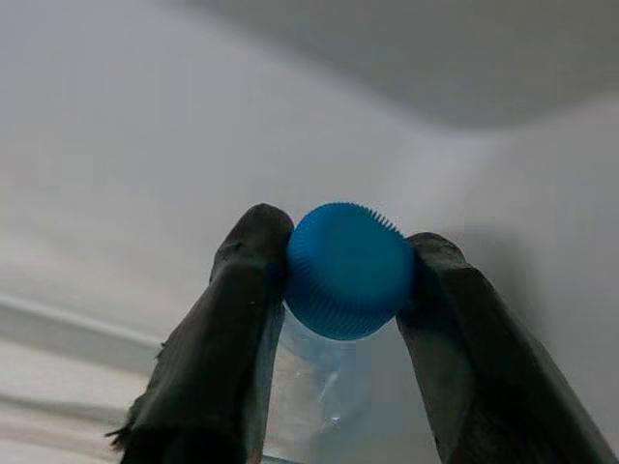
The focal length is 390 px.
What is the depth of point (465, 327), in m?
0.06
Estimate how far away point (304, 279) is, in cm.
8.1
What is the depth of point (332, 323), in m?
0.08
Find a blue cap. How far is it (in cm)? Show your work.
Location: (351, 263)
Endpoints: (347, 340), (352, 203)
Apparent size = sqrt((352 - 347)^2 + (340 - 203)^2) = 137 px
Physical size: about 3.0 cm
Depth = focal length * physical size / apparent size = 390 * 3.0 / 137 = 8.5 cm
